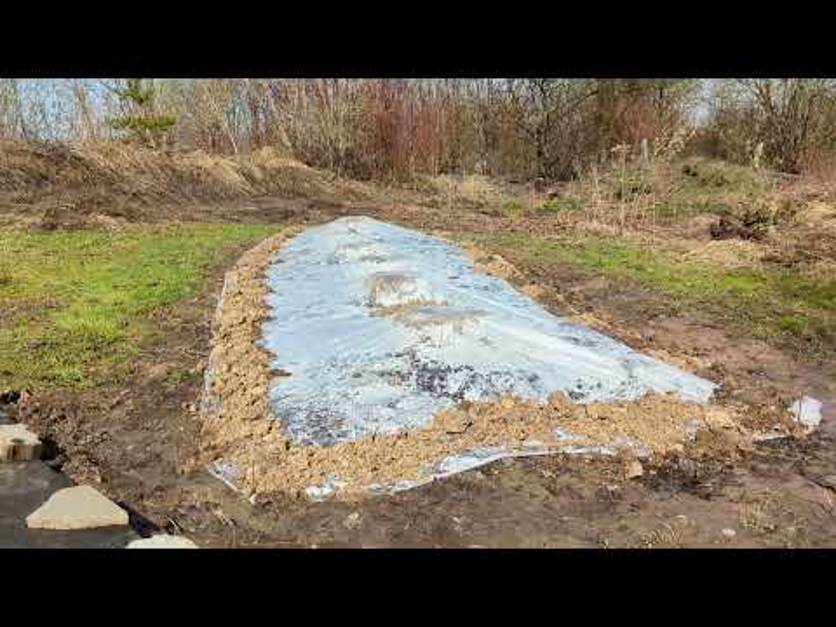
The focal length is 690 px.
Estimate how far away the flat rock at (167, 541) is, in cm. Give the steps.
Edge pixels: (125, 546), (199, 546)
Physical size ~ 25.4 cm
Size in the image = 199 - 125 = 74 px
Depth = focal length * physical size / size in the image = 690 * 25.4 / 74 = 236.8 cm
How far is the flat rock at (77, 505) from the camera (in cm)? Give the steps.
Edge pixels: (25, 520), (128, 515)
Physical size ~ 38.1 cm
Size in the image = sqrt((128 - 25)**2 + (520 - 515)**2) = 103 px
Depth = focal length * physical size / size in the image = 690 * 38.1 / 103 = 255.2 cm
